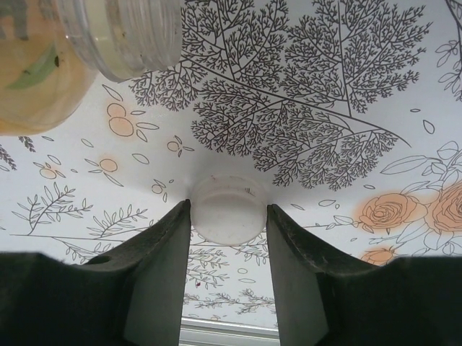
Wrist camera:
What distance is the whitish cap from the camera at? I need it in cm. Round it. Answer in a sentence.
The depth of the whitish cap is 14 cm.
